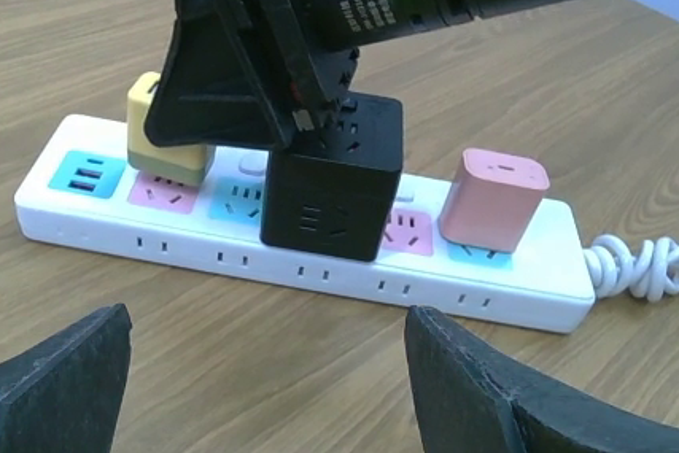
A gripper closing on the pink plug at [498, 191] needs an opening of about 3.9 cm.
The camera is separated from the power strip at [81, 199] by 31.3 cm.
